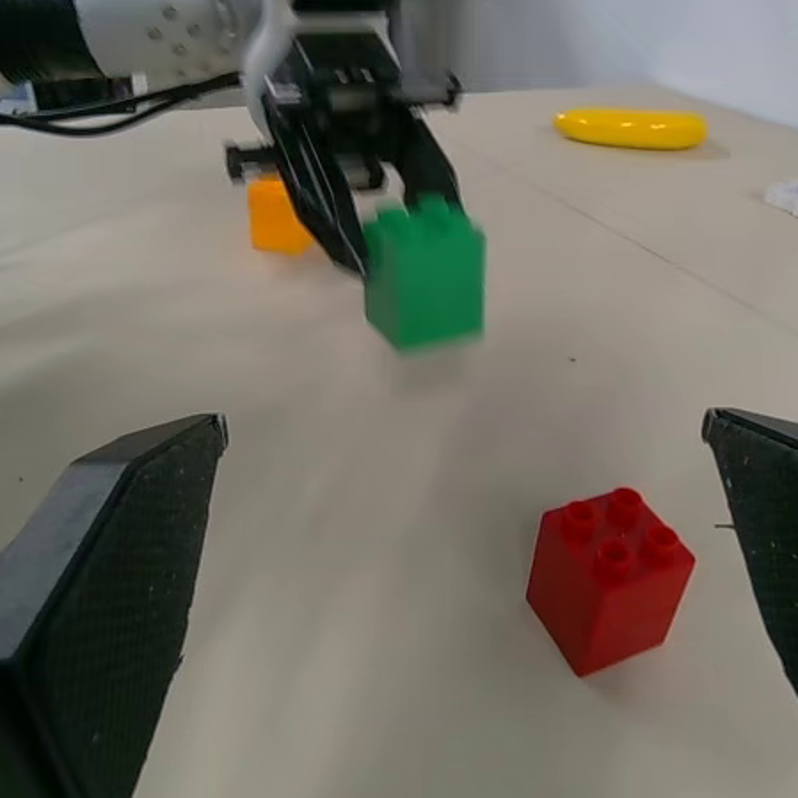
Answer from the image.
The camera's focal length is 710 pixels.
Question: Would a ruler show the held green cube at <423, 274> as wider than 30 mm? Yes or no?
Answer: Yes.

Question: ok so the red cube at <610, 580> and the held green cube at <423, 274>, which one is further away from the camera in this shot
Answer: I think the held green cube.

